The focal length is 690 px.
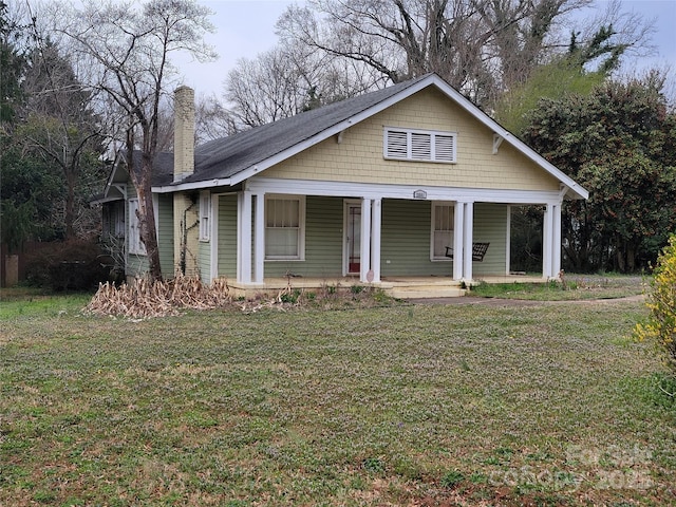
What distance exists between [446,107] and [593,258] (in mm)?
12224

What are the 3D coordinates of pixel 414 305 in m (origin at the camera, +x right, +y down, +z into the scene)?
(1.57, 1.07, 14.09)

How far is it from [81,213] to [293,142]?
636 inches

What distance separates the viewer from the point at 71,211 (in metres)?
20.9

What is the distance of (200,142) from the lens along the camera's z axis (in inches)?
1828

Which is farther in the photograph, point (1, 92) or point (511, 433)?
point (1, 92)

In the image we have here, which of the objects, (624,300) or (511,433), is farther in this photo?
(624,300)

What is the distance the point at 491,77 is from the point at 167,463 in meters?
31.0

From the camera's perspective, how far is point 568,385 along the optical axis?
285 inches

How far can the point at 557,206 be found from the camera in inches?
728

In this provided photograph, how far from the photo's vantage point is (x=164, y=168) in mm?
19250

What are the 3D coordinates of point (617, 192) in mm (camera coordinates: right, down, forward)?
(9216, -2003, 22672)

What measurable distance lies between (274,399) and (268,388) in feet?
1.46

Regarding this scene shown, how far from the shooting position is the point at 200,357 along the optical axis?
8.51m

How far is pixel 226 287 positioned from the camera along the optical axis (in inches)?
560

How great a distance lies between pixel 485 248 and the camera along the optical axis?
61.3ft

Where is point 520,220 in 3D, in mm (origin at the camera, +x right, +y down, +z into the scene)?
(7042, -1286, 26562)

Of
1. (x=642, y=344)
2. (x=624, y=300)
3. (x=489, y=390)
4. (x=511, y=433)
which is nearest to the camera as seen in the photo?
(x=511, y=433)

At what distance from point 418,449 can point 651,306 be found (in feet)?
8.91

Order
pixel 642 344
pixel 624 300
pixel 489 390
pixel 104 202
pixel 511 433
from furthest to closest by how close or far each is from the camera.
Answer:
pixel 104 202 → pixel 624 300 → pixel 642 344 → pixel 489 390 → pixel 511 433

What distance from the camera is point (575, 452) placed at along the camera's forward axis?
5.23 meters

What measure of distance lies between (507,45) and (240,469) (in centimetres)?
3236
